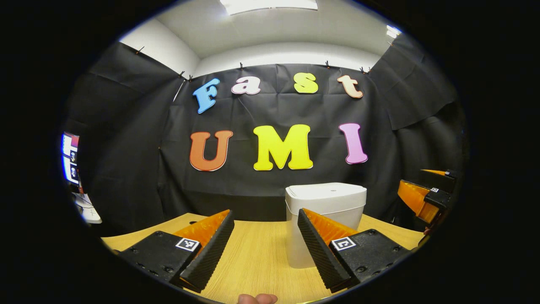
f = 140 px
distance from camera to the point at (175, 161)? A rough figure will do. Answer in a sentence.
From where the picture was taken, the point at (175, 161) is about 70 cm away.
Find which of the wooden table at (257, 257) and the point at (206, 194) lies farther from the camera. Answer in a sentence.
Depth comparison of the wooden table at (257, 257) and the point at (206, 194): the farther is the point at (206, 194).
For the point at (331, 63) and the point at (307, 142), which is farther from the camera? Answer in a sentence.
Of the point at (331, 63) and the point at (307, 142), the camera is farther from the point at (331, 63).
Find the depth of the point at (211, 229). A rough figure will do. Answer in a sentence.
The distance between the lens and the point at (211, 229) is 9 cm.
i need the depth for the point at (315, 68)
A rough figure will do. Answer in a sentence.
In this image, the depth of the point at (315, 68) is roughly 82 cm.
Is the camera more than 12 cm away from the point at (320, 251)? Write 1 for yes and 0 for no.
0
